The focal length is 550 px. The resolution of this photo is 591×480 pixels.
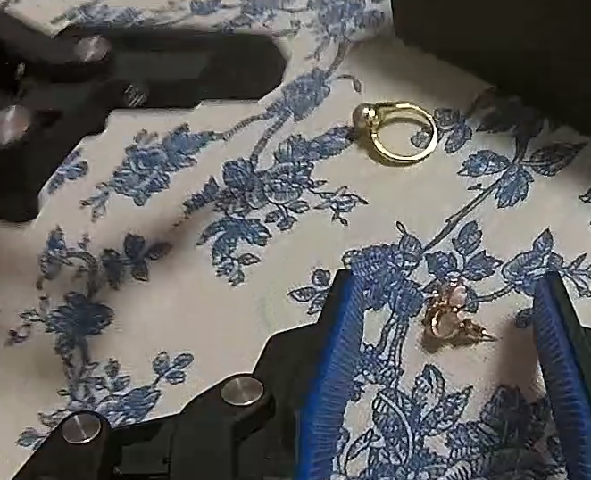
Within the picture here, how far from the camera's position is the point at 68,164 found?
0.639 ft

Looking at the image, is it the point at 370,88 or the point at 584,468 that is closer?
the point at 584,468

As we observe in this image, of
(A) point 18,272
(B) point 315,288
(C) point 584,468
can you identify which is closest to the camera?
(C) point 584,468

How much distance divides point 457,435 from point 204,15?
192mm

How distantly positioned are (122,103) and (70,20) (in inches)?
7.33

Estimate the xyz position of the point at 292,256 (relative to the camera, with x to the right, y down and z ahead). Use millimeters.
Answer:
(-1, 5, 153)

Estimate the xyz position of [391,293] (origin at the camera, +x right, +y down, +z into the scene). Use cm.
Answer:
(2.4, 1.4, 14.0)

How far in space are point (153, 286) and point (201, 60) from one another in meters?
0.071

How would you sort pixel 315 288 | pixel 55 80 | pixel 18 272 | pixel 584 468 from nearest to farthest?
1. pixel 584 468
2. pixel 55 80
3. pixel 315 288
4. pixel 18 272

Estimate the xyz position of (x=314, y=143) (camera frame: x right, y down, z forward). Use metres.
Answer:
(0.006, -0.030, 0.172)

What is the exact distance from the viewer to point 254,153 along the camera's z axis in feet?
0.575

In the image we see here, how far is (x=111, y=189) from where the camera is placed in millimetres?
182

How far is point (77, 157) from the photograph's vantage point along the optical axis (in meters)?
0.195

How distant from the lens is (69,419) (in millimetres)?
78

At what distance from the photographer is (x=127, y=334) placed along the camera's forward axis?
15.3 cm

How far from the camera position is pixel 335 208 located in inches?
6.19

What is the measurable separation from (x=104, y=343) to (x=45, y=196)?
0.220 feet

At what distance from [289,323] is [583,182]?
0.299 feet

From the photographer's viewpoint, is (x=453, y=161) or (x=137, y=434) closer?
(x=137, y=434)

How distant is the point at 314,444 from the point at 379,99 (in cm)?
12.7

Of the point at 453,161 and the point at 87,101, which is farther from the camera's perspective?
the point at 453,161

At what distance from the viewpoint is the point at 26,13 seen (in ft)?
0.891

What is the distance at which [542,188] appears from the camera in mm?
144
